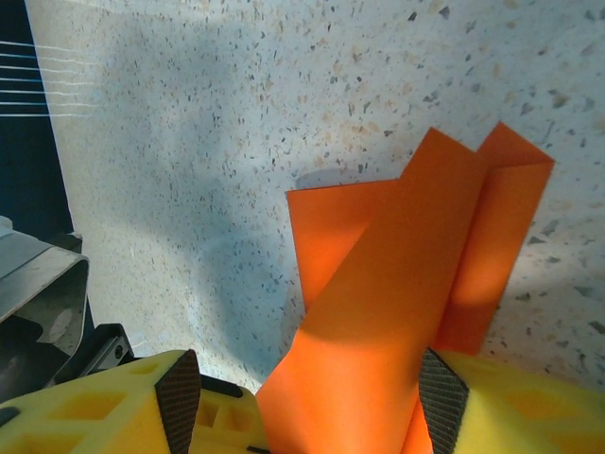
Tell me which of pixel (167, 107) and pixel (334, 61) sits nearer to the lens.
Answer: pixel (334, 61)
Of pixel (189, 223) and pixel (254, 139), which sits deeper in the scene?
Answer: pixel (189, 223)
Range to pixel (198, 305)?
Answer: 23.2 cm
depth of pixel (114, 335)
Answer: 17.1 cm
